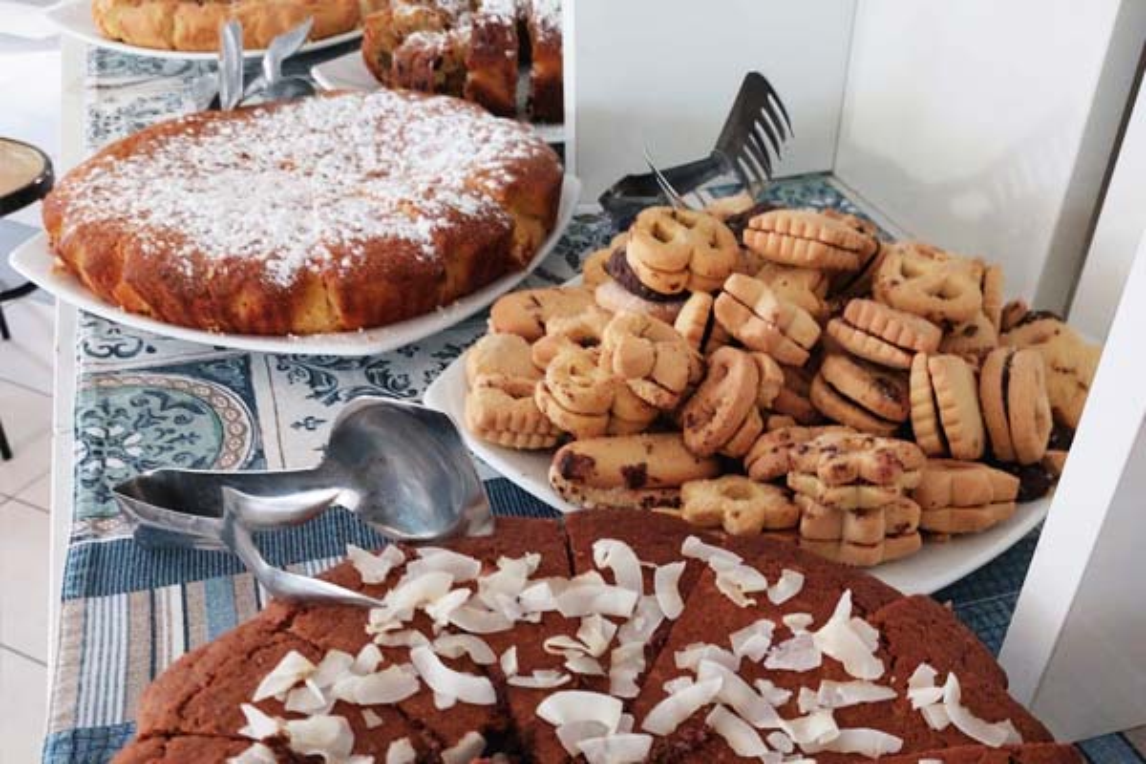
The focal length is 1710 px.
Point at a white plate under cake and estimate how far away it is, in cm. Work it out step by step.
Position in the image: (308, 212)
Opposite edges: (52, 235), (560, 190)
Size in pixels = sqrt((560 - 52)^2 + (235 - 190)^2) = 510 px
Actual size ≈ 27.8 cm
Distance from the camera = focal length * actual size / size in pixels = 1710 * 27.8 / 510 = 93.2 cm
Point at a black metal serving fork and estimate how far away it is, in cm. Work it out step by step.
Position in the image: (724, 159)
Opposite edges: (612, 218), (787, 113)
Size in pixels = sqrt((787 - 612)^2 + (218 - 113)^2) = 204 px
Actual size ≈ 11.9 cm
Distance from the camera = focal length * actual size / size in pixels = 1710 * 11.9 / 204 = 99.8 cm
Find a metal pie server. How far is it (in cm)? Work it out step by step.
Position in the image: (350, 474)
Opposite edges: (136, 524), (472, 466)
Size in pixels = sqrt((472 - 136)^2 + (524 - 466)^2) = 341 px
Actual size ≈ 14.9 cm
Distance from the camera = focal length * actual size / size in pixels = 1710 * 14.9 / 341 = 74.7 cm
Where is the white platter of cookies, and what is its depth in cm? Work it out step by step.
Position in the image: (782, 390)
Opposite edges: (449, 367), (1074, 419)
Size in pixels = sqrt((1074 - 449)^2 + (419 - 367)^2) = 627 px
Actual size ≈ 27.6 cm
Distance from the camera = focal length * actual size / size in pixels = 1710 * 27.6 / 627 = 75.3 cm
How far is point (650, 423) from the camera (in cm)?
76.7
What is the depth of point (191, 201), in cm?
93.9
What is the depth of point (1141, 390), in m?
0.595
